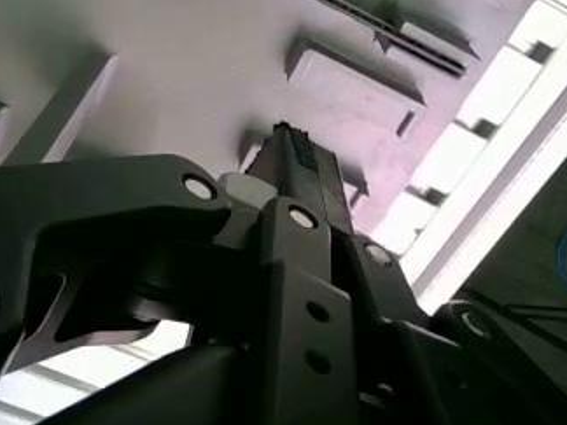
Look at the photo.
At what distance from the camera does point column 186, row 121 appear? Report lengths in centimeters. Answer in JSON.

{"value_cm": 30.4}

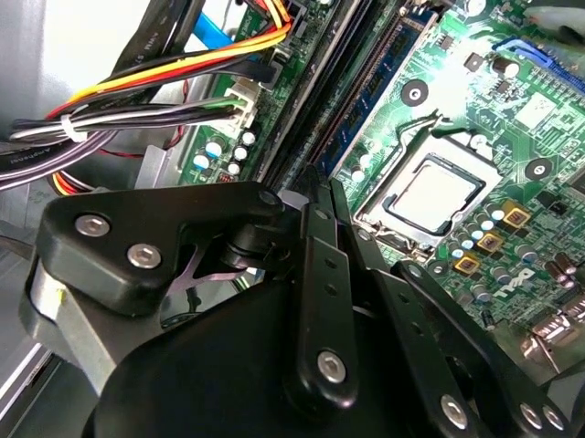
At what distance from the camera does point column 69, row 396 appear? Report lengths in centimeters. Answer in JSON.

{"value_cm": 20.7}

